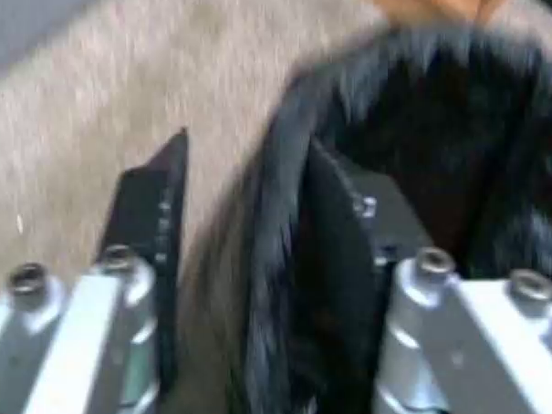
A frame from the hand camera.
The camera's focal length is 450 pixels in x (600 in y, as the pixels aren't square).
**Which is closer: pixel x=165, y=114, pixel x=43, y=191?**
Pixel x=43, y=191 is the nearer one.

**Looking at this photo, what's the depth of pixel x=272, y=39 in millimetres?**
It's about 572mm away.

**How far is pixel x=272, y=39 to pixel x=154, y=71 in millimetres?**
It's about 168mm.

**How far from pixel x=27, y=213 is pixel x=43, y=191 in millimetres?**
About 21mm, straight-line.

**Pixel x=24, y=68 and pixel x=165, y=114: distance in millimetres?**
My estimate is 145mm.

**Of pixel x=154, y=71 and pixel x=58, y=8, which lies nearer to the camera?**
Looks like pixel x=58, y=8.

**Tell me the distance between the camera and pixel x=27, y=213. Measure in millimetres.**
About 360mm from the camera.

